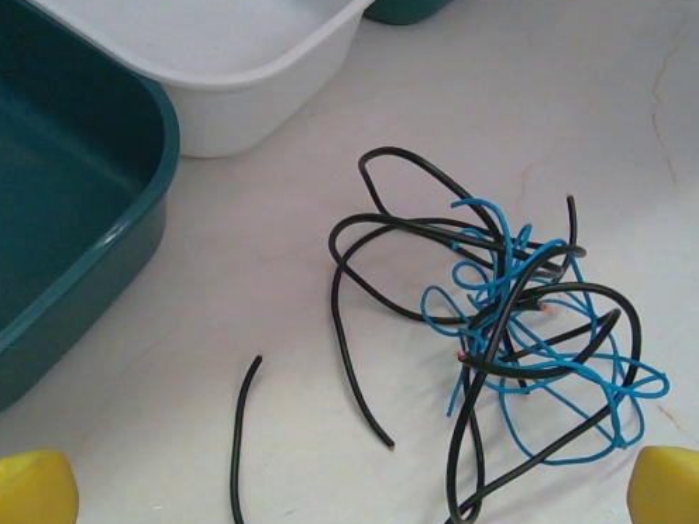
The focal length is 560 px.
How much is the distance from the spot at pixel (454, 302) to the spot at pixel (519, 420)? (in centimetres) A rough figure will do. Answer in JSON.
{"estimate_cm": 6}

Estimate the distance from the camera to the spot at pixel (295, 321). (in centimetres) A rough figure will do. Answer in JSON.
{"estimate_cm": 25}

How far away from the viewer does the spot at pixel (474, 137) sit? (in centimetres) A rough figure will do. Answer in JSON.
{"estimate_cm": 33}

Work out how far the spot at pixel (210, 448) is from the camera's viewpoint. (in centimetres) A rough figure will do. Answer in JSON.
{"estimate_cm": 22}

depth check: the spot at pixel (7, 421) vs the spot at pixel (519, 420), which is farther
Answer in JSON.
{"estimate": "spot at pixel (519, 420)"}

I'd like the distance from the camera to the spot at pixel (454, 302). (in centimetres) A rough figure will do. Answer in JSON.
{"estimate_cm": 27}

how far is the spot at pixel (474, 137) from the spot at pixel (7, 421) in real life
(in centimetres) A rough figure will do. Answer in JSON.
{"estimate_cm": 27}

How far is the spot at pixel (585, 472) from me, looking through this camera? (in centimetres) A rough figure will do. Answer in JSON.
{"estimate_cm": 24}

